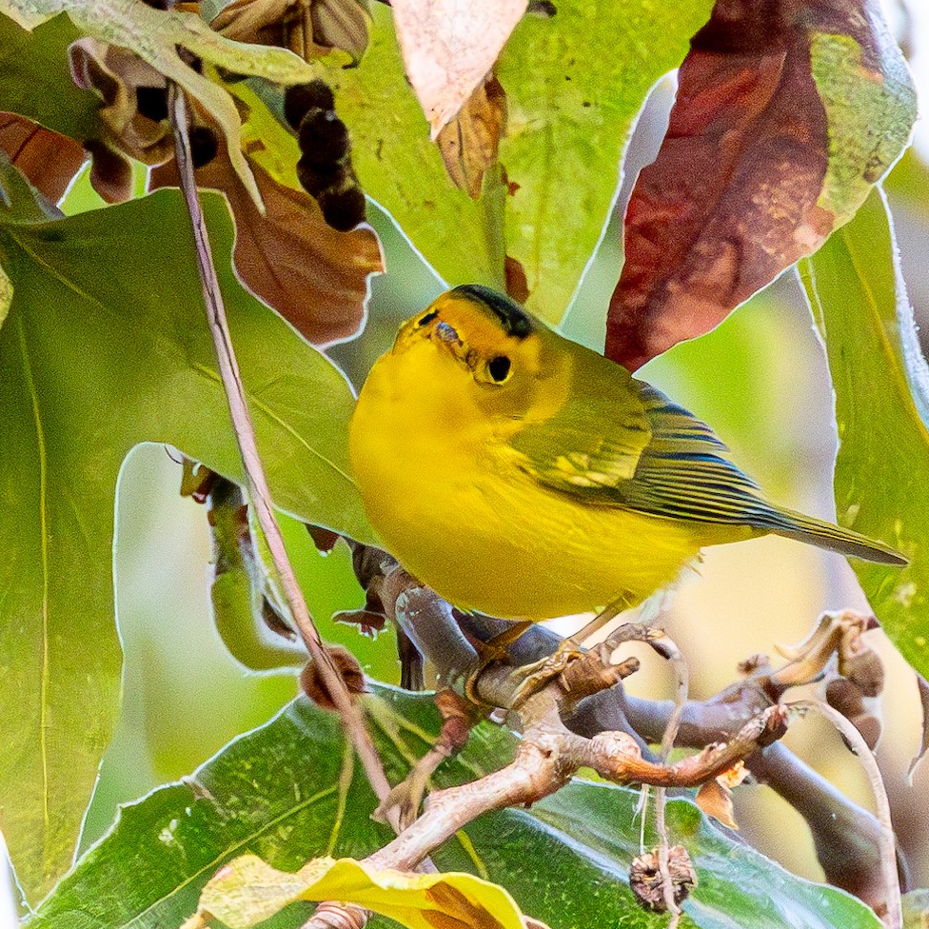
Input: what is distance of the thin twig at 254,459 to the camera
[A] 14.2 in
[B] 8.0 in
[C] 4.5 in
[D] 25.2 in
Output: [A]
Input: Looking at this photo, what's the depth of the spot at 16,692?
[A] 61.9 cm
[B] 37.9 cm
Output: [B]
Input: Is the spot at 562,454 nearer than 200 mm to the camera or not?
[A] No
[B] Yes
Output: [A]
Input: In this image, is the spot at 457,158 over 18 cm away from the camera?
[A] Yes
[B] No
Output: [A]
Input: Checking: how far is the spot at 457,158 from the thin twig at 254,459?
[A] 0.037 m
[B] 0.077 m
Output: [B]
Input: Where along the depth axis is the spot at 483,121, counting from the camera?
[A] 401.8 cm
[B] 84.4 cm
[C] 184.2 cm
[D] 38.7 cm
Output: [D]
